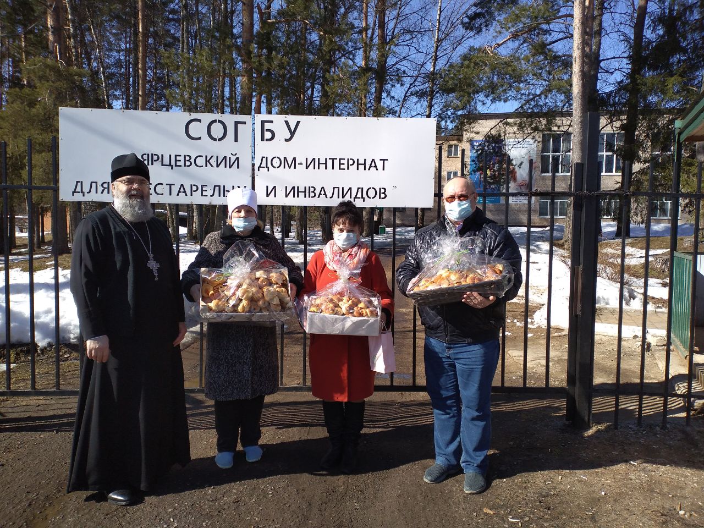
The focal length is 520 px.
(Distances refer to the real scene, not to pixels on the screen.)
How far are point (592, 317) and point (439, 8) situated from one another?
2023 cm

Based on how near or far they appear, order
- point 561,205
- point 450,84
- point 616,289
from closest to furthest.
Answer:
point 616,289, point 450,84, point 561,205

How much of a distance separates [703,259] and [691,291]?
3.72 metres

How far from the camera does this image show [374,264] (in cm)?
335

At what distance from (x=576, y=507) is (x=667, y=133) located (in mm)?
15632

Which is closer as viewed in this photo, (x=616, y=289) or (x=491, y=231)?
(x=491, y=231)

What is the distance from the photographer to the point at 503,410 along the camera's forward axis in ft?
14.8

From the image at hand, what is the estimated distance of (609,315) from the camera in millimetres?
7910

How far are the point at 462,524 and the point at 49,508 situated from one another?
92.8 inches

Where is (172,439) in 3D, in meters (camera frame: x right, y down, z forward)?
(-1.12, 1.10, 3.27)

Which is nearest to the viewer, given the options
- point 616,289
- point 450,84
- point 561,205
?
point 616,289

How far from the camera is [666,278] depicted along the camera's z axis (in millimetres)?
10875

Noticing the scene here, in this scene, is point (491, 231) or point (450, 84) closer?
point (491, 231)

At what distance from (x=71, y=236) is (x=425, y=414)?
1293cm

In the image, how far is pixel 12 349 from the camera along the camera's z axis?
622 centimetres

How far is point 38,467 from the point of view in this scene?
3463mm

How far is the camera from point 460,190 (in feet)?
10.3

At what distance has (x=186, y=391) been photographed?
4.32 meters

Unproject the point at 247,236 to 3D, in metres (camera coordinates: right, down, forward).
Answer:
(-0.68, -0.18, 3.39)

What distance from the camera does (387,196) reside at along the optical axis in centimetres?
412

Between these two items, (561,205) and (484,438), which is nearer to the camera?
(484,438)

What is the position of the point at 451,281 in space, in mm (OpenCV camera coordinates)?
(553, 97, 2908)

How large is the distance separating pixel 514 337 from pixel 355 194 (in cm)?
405
